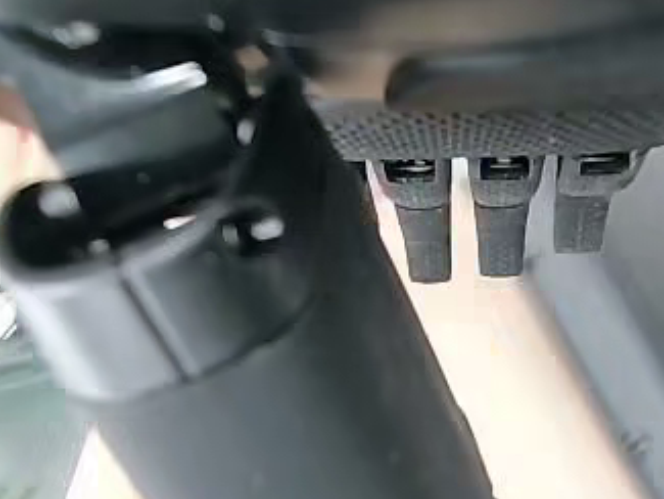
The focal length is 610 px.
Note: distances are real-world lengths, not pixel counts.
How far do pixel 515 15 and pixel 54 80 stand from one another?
0.039 metres

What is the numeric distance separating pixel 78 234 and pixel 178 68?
1.8 cm

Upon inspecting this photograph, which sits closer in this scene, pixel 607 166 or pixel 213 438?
pixel 213 438

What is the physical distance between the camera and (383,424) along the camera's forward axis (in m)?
0.068

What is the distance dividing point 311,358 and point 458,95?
0.099 ft

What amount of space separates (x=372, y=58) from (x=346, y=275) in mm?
21

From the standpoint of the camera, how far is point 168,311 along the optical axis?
2.28 inches

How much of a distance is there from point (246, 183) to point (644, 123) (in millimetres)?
48

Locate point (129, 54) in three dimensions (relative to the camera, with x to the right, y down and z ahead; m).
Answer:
(-0.017, -0.016, 0.058)

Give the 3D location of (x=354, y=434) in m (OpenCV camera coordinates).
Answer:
(0.002, 0.020, 0.066)

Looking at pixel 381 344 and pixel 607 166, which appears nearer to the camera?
pixel 381 344

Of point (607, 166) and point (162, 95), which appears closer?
point (162, 95)

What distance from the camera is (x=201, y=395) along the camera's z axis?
0.202ft

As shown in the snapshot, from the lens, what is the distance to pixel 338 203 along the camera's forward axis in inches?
2.57

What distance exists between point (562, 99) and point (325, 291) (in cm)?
3.1

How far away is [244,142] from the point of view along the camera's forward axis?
5.9 centimetres

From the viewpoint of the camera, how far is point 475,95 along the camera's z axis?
0.206 ft

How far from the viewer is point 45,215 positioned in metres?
0.062

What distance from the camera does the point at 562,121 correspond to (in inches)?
2.95

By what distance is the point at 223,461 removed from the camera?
0.211 ft

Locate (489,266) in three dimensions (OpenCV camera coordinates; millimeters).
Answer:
(40, 4, 154)
